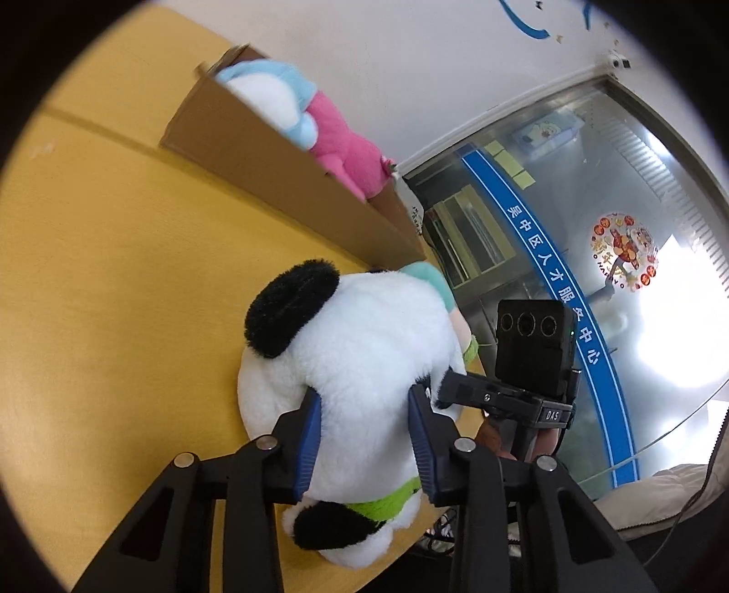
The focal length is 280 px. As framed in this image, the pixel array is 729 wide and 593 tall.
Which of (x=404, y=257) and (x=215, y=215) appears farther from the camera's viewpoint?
(x=404, y=257)

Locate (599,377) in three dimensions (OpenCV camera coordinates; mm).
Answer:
(778, 203, 681)

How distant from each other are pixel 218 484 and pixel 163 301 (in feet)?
0.518

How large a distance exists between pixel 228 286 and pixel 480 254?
40.09 inches

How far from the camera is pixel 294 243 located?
12.43 inches

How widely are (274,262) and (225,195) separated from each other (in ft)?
0.308

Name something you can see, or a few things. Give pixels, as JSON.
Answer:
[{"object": "table", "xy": [113, 255]}, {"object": "panda plush", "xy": [360, 365]}, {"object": "glass partition", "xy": [592, 228]}, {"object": "round red sticker", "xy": [624, 255]}]

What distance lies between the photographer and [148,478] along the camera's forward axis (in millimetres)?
105

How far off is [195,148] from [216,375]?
0.705ft

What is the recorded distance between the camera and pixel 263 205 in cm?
29.2

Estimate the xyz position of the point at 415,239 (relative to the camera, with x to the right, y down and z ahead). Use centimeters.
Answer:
(9.6, -14.7, 51.9)

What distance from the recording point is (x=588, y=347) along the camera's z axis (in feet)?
2.370

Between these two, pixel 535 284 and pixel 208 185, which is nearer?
pixel 208 185

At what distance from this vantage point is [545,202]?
874mm

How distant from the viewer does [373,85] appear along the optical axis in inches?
30.61

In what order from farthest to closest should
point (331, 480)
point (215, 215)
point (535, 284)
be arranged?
point (535, 284), point (215, 215), point (331, 480)

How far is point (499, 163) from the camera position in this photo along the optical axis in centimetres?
101.1

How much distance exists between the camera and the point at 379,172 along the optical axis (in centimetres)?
48.0
